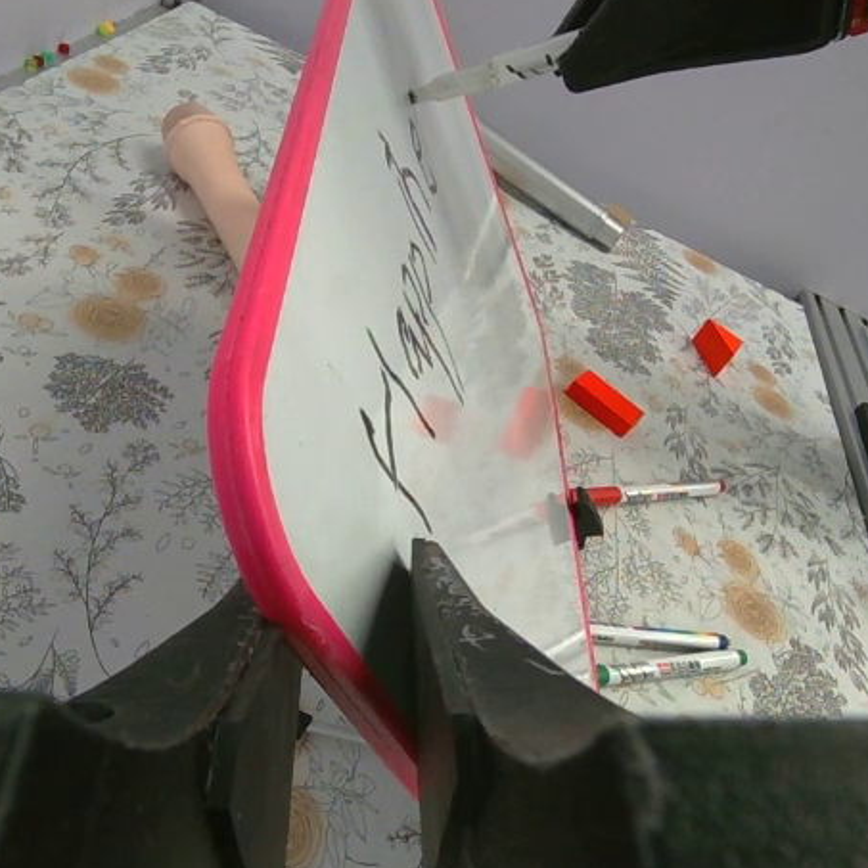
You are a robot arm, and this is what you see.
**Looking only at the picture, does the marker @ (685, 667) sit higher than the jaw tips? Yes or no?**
No.

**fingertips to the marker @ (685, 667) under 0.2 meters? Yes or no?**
No

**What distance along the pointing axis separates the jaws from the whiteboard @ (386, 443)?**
Estimated 20 millimeters.

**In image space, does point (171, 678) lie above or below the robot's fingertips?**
Point (171, 678) appears below the robot's fingertips in the photo.

